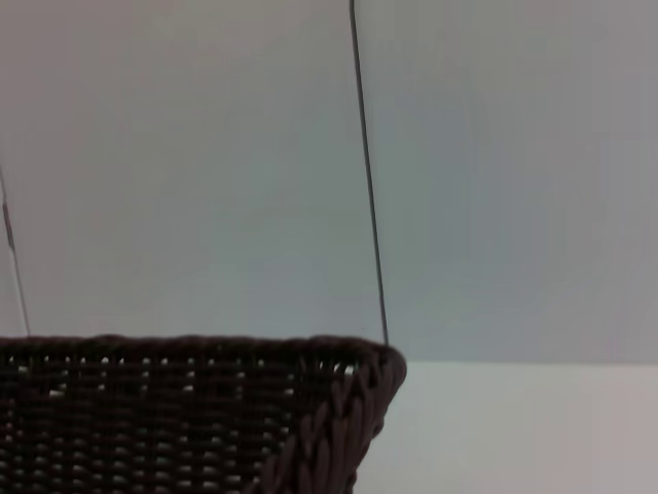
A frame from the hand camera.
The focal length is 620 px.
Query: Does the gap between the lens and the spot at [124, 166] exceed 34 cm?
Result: yes
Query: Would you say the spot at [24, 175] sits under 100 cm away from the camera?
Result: yes
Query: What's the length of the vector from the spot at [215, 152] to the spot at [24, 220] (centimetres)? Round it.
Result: roughly 21 cm
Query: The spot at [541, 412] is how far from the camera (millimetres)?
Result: roughly 477 mm
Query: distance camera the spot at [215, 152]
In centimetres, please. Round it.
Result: roughly 52 cm
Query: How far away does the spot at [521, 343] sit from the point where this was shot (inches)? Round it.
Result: roughly 19 in
